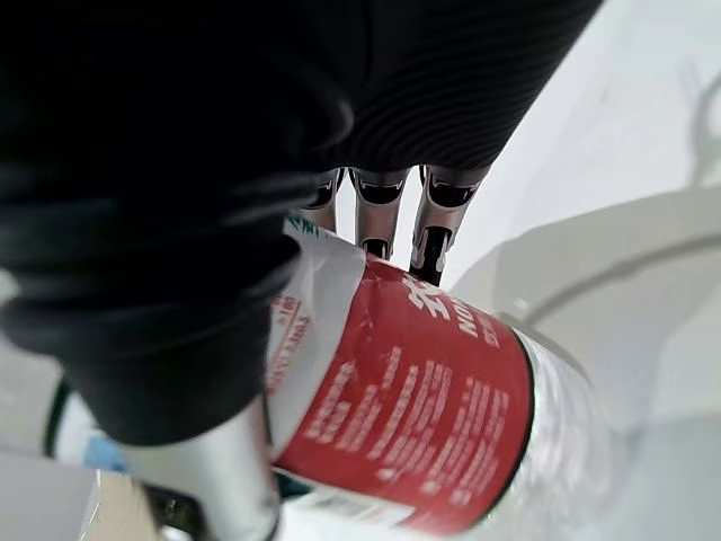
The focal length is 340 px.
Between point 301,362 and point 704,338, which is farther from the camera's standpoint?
point 704,338

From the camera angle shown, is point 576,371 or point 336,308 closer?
point 336,308

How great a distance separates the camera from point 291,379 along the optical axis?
81 millimetres

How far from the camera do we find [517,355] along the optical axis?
10.7cm

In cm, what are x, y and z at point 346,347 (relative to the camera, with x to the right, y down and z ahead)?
(-0.1, 1.5, 8.4)

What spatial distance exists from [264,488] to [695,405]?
0.467 feet

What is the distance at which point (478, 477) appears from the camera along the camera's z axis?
0.321ft

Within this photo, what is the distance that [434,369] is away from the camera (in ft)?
0.302

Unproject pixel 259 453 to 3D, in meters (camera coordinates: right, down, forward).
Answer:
(-0.020, 0.037, 0.075)

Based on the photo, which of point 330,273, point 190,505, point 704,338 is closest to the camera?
point 190,505

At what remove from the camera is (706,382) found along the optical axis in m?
0.113

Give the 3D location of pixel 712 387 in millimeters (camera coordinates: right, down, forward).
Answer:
(122, 34, 112)

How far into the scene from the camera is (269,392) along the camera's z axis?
8.0cm

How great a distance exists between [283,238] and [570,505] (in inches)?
5.24

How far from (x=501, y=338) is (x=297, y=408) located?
6.8 centimetres

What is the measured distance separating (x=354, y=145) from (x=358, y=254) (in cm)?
3.5

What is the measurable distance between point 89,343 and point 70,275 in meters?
0.010

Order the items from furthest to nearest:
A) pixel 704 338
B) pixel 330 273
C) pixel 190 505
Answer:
1. pixel 704 338
2. pixel 330 273
3. pixel 190 505

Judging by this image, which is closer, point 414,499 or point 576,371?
point 414,499

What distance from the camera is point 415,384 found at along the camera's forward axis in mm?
90

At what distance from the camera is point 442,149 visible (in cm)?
7.5

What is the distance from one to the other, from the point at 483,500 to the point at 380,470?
0.115 feet

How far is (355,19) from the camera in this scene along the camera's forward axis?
0.146 feet
